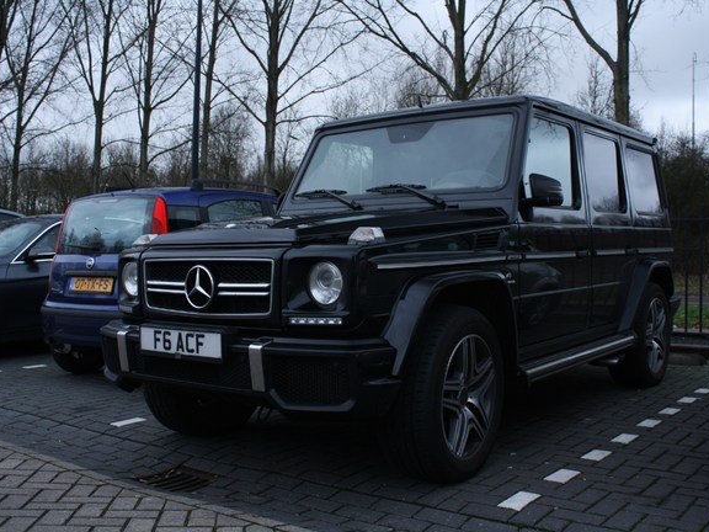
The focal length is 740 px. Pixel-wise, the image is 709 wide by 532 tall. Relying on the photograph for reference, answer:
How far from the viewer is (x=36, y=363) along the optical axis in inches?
316

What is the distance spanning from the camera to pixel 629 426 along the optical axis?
17.1 feet

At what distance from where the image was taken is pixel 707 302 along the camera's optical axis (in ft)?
41.9

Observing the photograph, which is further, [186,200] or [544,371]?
[186,200]

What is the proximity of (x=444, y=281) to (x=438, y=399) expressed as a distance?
58 cm

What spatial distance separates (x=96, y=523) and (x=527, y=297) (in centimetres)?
271

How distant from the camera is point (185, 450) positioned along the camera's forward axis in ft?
15.3

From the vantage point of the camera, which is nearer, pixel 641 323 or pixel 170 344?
pixel 170 344

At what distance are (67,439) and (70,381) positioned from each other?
7.33 ft

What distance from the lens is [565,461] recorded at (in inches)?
172

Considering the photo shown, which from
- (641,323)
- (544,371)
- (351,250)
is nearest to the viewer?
(351,250)

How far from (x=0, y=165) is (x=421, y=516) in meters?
27.1

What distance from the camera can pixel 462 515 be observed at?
136 inches

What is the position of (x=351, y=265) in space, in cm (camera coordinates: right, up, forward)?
(-1, 0, 339)

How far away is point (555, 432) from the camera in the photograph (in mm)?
5041

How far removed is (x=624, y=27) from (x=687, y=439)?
39.5 ft

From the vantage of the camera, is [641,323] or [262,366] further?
[641,323]

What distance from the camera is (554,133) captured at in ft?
16.9

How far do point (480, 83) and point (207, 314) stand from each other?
19.7 meters

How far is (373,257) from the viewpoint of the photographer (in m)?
3.48

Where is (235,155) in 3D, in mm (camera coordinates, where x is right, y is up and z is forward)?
(-4889, 4534, 30515)

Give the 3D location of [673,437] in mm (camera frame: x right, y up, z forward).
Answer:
(2110, -1134, 4928)

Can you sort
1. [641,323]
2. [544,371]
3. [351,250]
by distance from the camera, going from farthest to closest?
[641,323] > [544,371] > [351,250]
